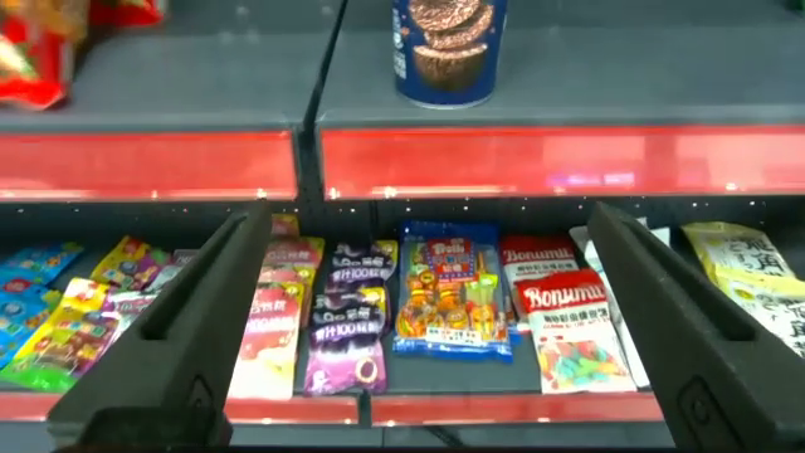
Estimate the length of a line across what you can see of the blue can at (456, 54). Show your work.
True span: about 5.9 cm
Endpoints: (395, 54), (498, 54)
Span in the image = 498 - 395 = 103 px
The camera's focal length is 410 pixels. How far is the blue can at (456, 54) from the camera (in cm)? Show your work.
Depth = focal length * true span / span in the image = 410 * 5.9 / 103 = 23.5 cm
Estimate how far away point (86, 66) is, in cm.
30.6
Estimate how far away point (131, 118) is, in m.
0.25
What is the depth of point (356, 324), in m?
0.58
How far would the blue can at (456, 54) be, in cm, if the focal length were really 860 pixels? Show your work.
Depth = focal length * true span / span in the image = 860 * 5.9 / 103 = 49.3 cm
